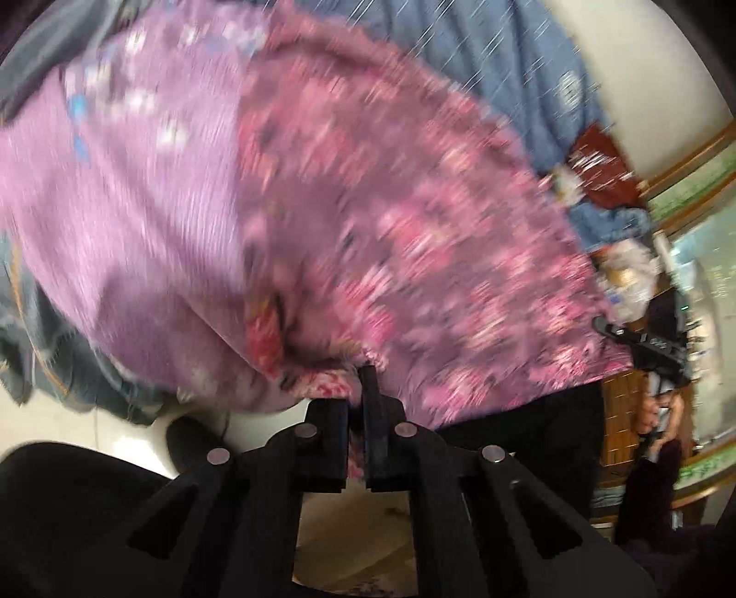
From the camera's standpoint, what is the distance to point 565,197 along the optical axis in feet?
1.671

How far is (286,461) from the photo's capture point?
62 mm

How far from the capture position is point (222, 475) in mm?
53

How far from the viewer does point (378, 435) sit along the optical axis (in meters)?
0.074

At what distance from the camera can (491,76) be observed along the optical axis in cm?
42.3

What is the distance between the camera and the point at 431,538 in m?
0.039

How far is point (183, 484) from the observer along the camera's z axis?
4.8cm

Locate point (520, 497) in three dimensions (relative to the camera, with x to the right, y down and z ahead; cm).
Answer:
(4.1, 4.8, 4.7)

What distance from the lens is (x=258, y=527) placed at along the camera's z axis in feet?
0.135

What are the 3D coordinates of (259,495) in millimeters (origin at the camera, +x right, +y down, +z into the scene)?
(-21, 43, 50)

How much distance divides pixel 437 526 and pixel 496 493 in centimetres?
1.8

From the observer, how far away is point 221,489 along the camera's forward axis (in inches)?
1.92

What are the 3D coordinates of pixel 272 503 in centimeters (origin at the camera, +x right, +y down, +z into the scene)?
(-1.8, 4.4, 4.8)
